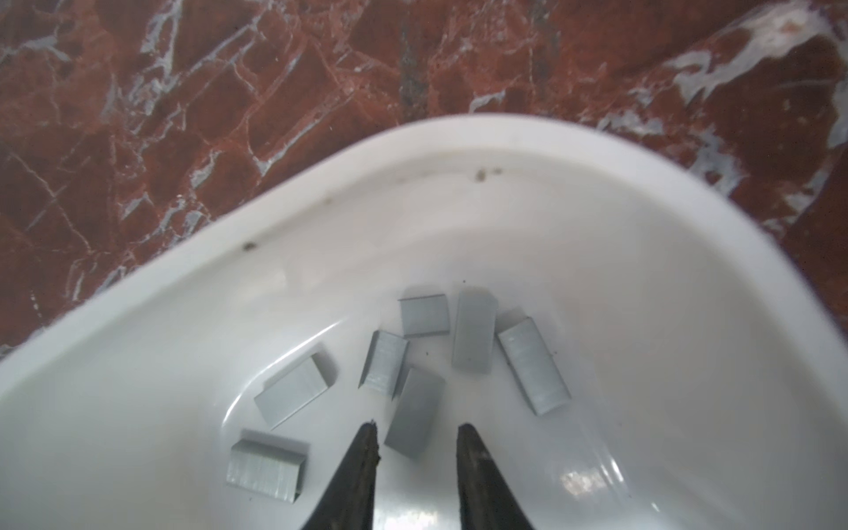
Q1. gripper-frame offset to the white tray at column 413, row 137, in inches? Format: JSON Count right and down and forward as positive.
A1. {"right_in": 0.0, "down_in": -3.3, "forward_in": -0.4}

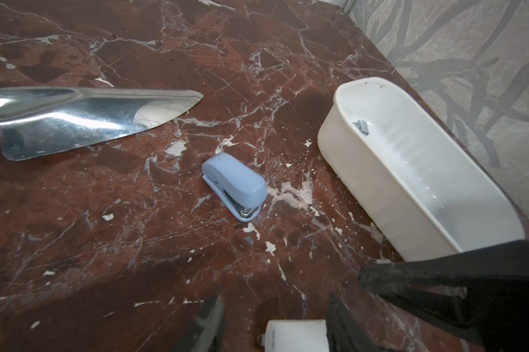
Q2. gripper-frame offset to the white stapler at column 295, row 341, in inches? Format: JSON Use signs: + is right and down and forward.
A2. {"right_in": 0.6, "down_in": 2.3, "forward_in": 0.8}

